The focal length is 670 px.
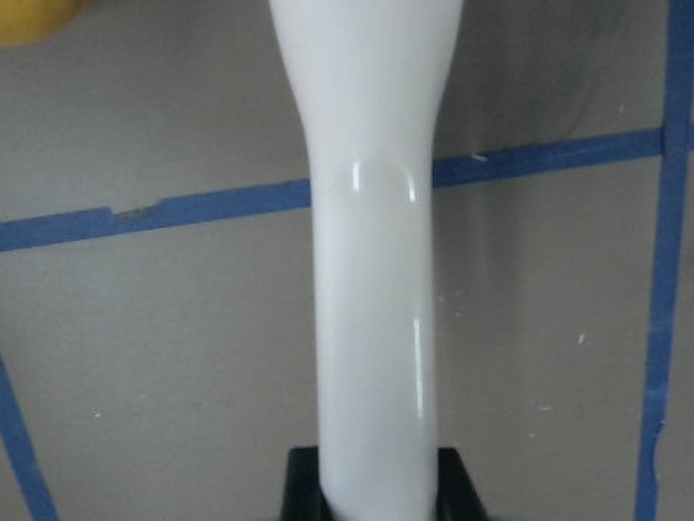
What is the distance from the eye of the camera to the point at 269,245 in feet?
0.744

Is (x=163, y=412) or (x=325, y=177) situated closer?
(x=325, y=177)

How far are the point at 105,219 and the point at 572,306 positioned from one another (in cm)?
16.8

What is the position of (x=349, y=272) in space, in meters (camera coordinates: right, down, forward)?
(0.000, 0.002, 0.126)

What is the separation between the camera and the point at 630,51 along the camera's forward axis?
0.216 meters

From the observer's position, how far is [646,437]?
281 mm

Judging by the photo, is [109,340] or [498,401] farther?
[498,401]

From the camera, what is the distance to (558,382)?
0.264m

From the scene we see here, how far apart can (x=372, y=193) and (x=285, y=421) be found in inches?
6.06

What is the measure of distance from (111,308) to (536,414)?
166 mm

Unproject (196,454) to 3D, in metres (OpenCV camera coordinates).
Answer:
(-0.058, 0.074, 0.258)

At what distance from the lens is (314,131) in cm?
12.7

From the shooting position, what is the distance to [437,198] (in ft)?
0.747

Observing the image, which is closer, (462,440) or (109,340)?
(109,340)

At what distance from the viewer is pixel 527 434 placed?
0.273 meters

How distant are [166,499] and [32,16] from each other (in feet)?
0.610

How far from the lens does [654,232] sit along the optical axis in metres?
0.243

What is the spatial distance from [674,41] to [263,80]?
0.429ft

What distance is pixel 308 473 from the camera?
0.471ft

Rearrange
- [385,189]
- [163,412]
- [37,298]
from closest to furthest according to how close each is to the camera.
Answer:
1. [385,189]
2. [37,298]
3. [163,412]

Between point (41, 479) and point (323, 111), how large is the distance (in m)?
0.204

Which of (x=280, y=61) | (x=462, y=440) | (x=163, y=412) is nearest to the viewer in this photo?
(x=280, y=61)

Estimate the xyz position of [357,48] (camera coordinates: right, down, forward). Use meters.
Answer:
(0.002, -0.038, 0.119)
